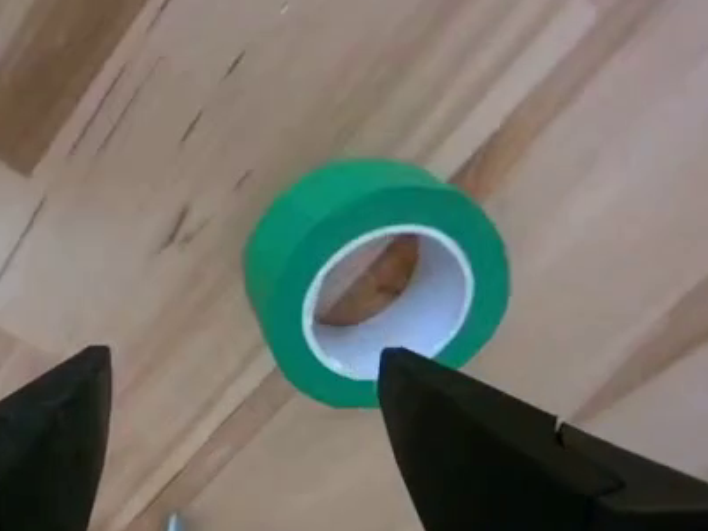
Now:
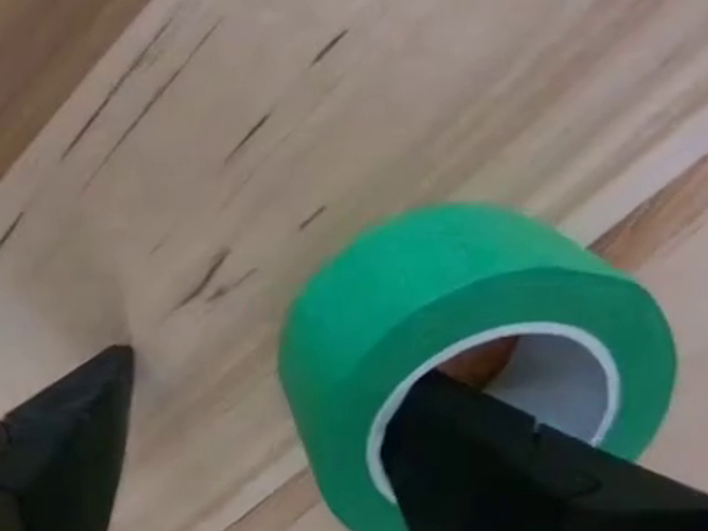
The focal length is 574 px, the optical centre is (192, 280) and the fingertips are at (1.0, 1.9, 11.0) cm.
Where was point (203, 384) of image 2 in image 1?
[184, 308]
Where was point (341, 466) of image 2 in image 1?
[288, 343]
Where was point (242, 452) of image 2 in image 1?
[223, 359]
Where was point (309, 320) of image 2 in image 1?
[255, 253]
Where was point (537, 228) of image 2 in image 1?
[400, 167]
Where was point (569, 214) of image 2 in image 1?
[429, 157]
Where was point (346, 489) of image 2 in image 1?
[294, 359]
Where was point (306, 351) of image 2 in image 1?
[255, 274]
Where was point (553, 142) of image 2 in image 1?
[404, 110]
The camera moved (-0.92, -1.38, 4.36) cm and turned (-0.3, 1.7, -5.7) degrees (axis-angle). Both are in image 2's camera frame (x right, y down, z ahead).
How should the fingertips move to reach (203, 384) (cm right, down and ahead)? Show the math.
In image 1: (184, 308)
Lens distortion: small
With the camera's turn undone = (184, 308) rotated by (0.3, -1.7, 5.7) degrees = (164, 303)
Shift in y = 303 - 384 = -81 px
Pixels from centre = 303 - 280 = 23 px
Depth = (focal length * move down - pixels from centre * move ahead) / shift = (574 * (-1.38) - 23 * 4.36) / (-81) = (-792.12 - 100.28) / (-81) = -892.4 / (-81) = 11.0 cm
Right of the camera = (x - centre x) * depth / focal length = (203 - 192) * 11.0 / 574 = 0.2 cm
Down from the camera = (y - centre y) * depth / focal length = (384 - 280) * 11.0 / 574 = 2.0 cm
Offset = (right, down, depth) - fingertips = (0.2, 2.0, 11.0) - (1.0, 1.9, 11.0) = (-0.8, 0.1, 0.0) cm
Would closing now pinch that exact spot? yes
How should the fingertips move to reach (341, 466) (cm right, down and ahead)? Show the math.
In image 1: (288, 343)
Lens distortion: small
With the camera's turn undone = (288, 343) rotated by (0.3, -1.7, 5.7) degrees = (264, 348)
Shift in y = 348 - 466 = -118 px
Pixels from centre = 348 - 280 = 68 px
Depth = (focal length * move down - pixels from centre * move ahead) / shift = (574 * (-1.38) - 68 * 4.36) / (-118) = (-792.12 - 296.48) / (-118) = -1088.6 / (-118) = 9.2 cm
Right of the camera = (x - centre x) * depth / focal length = (341 - 192) * 9.2 / 574 = 2.4 cm
Down from the camera = (y - centre y) * depth / focal length = (466 - 280) * 9.2 / 574 = 3.0 cm
Offset = (right, down, depth) - fingertips = (2.4, 3.0, 9.2) - (1.0, 1.9, 11.0) = (1.4, 1.1, -1.8) cm
Would closing now pinch that exact spot? yes
